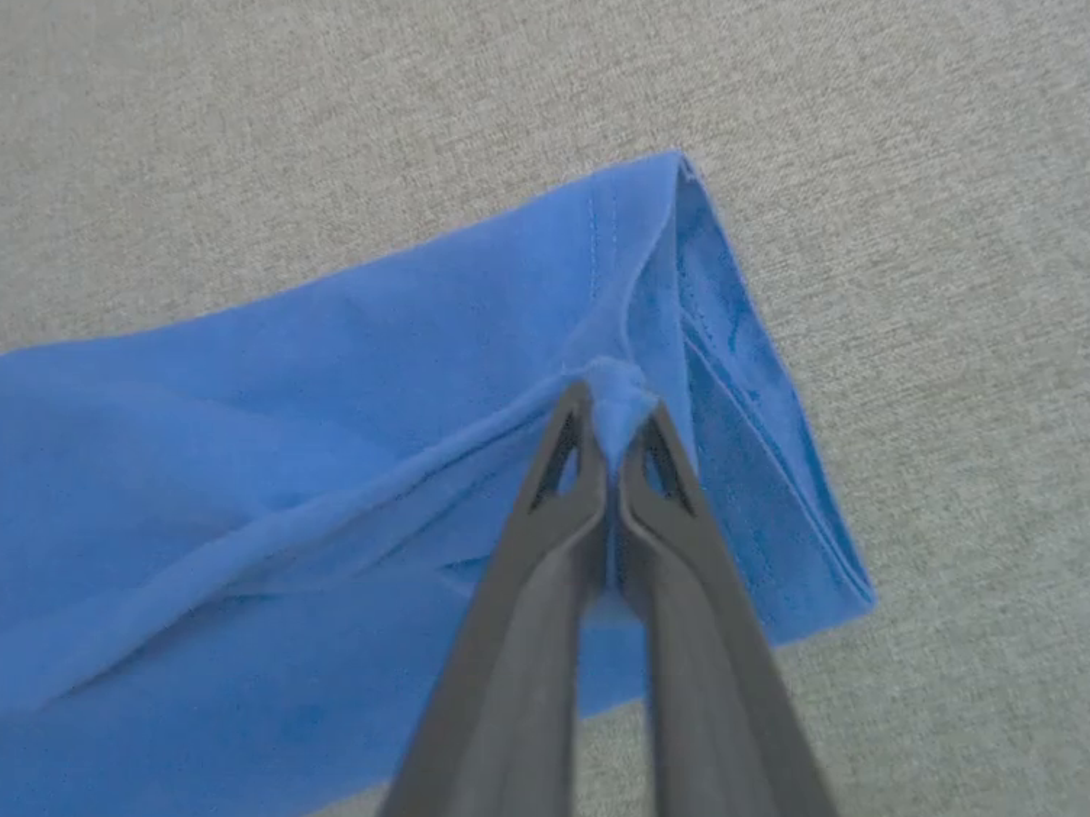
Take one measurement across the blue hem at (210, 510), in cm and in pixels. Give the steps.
True size ≈ 11.2 cm
Opposite edges: (144, 332), (321, 807)
Size in the image = sqrt((321 - 144)^2 + (807 - 332)^2) = 507 px
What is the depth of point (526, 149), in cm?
16.6
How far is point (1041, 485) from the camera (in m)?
0.134
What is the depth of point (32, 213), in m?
0.208
